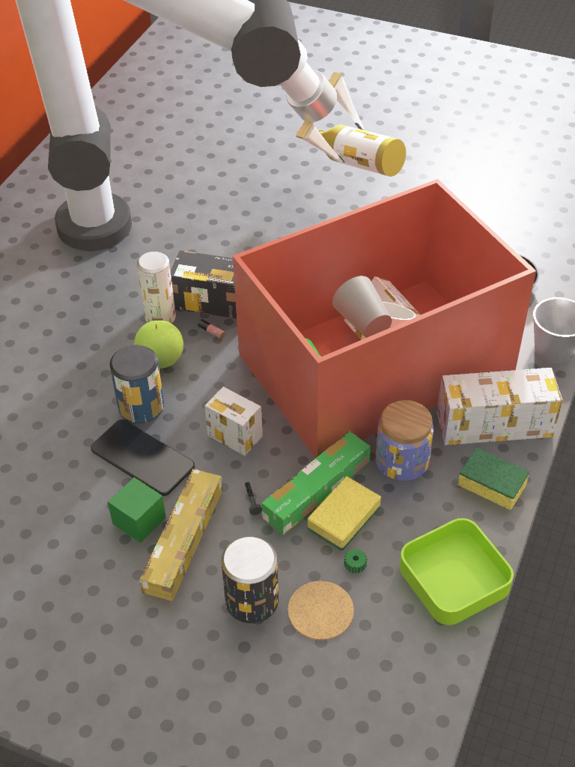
Input: How far back from the lens is the spot at column 299, row 355? Round it. Say it as you would aloud.
Output: One hundred sixty centimetres.
Input: Need depth of the box at column 499, row 406 from the camera. Round it. Say it as you would aloud.
Output: One hundred sixty-six centimetres.
Input: Distance from camera: which is greater, the cube at column 137, row 509 or the spot at column 311, row 332?
Output: The spot at column 311, row 332.
Input: Range to the can at column 137, row 383? Round it. Say it as you would aloud.
Output: One hundred sixty-nine centimetres.
